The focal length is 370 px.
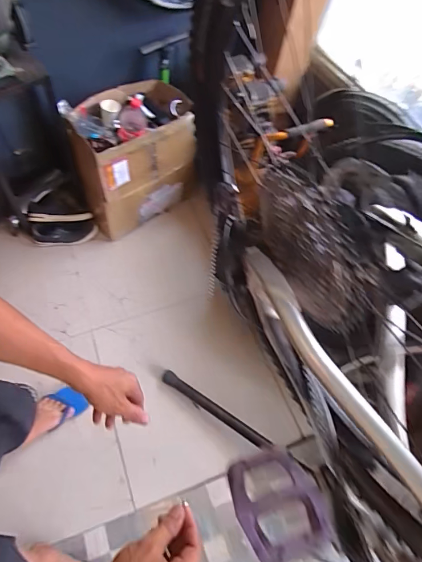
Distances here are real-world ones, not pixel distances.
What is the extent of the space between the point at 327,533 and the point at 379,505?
10.3 centimetres

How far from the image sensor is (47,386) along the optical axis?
132.4 centimetres

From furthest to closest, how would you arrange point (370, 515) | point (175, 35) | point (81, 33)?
point (175, 35) > point (81, 33) > point (370, 515)

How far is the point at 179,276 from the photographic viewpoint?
1.52 metres

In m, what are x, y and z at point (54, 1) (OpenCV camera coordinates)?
(-0.469, -0.842, 0.948)

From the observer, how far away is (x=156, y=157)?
129.7 cm

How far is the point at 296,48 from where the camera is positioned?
47.41 inches

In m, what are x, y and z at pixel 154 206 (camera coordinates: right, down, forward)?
(-0.250, -0.327, 1.536)

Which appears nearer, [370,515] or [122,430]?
[370,515]

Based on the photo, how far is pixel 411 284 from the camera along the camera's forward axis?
1.355 ft

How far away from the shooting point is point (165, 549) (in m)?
0.48

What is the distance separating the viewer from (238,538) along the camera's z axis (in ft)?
3.91

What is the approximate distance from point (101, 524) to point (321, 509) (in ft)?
3.13

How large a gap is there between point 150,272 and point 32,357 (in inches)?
41.08

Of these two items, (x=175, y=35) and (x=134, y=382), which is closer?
(x=134, y=382)

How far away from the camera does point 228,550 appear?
118.5cm

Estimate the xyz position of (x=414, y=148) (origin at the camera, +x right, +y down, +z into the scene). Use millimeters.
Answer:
(552, -377, 1078)

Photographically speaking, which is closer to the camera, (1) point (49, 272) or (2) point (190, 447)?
(2) point (190, 447)

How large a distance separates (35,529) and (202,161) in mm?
1475

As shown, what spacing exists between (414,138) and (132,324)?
1.08 m

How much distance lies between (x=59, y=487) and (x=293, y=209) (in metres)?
1.22

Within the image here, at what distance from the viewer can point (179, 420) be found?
1.31 m

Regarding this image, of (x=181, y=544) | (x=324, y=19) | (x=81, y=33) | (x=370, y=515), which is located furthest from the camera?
(x=324, y=19)
